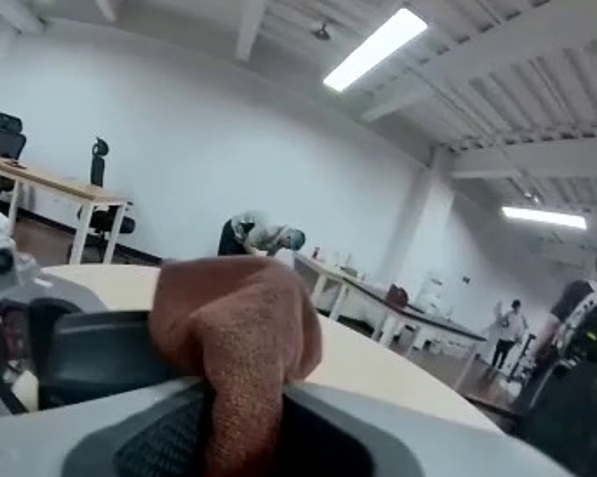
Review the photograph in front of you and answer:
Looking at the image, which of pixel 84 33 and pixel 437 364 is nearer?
pixel 84 33

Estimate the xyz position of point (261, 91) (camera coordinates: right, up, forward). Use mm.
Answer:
(-410, 1875, 3088)

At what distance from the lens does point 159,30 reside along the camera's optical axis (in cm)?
254.8

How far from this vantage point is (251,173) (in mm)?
3188

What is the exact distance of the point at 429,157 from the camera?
12.918ft

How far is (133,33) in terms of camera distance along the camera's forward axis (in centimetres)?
246.0

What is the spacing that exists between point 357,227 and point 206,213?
6.820 ft

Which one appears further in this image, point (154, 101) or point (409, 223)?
point (409, 223)

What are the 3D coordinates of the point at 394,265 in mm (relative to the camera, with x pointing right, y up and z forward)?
(1435, -392, 3906)

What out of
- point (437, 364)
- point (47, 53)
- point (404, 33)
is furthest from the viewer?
point (437, 364)

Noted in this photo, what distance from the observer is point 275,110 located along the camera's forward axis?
3.177 metres

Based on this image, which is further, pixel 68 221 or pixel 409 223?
pixel 409 223

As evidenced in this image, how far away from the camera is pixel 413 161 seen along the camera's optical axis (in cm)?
390.2

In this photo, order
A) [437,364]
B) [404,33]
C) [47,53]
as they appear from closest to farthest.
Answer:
[404,33] → [47,53] → [437,364]

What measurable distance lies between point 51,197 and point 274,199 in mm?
2918

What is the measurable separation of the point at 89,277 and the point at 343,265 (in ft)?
10.549

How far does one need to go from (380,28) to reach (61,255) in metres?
3.383

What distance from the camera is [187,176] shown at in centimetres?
294.6

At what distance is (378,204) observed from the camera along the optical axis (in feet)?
12.503

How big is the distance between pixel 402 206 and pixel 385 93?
166.6 cm

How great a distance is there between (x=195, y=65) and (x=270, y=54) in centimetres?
96.4

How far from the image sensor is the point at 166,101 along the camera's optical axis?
9.015 feet

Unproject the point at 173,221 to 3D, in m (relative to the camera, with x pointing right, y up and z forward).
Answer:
(-1.517, 0.214, 2.954)
